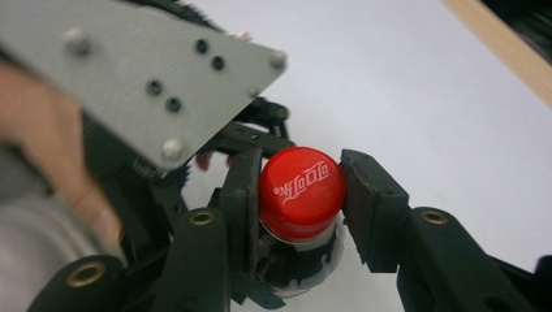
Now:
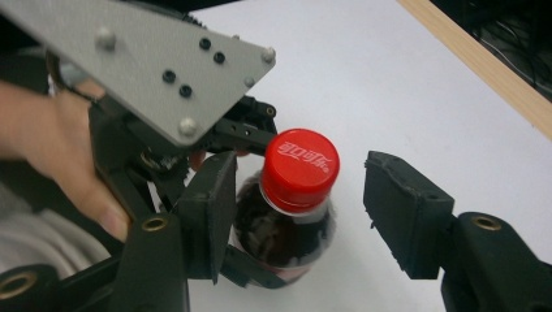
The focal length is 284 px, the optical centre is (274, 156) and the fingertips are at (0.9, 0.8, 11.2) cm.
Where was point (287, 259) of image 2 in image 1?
[287, 280]
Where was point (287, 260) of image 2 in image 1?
[287, 282]
